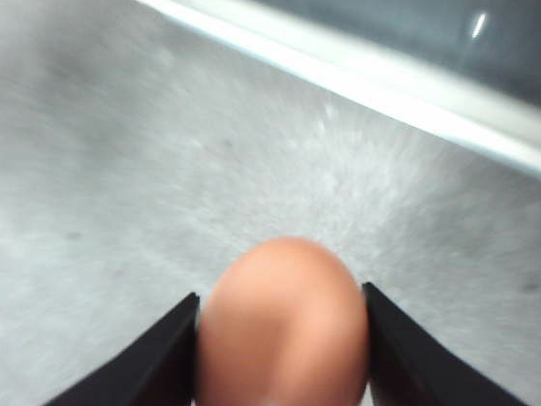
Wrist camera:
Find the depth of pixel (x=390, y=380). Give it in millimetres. ~89 millimetres
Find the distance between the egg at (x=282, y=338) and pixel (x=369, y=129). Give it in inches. ~7.6 inches
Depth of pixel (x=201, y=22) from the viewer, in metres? ~0.271 metres
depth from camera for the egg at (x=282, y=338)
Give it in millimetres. ~94 millimetres
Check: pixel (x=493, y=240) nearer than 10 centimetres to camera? no
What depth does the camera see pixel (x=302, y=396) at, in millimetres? ~91 millimetres
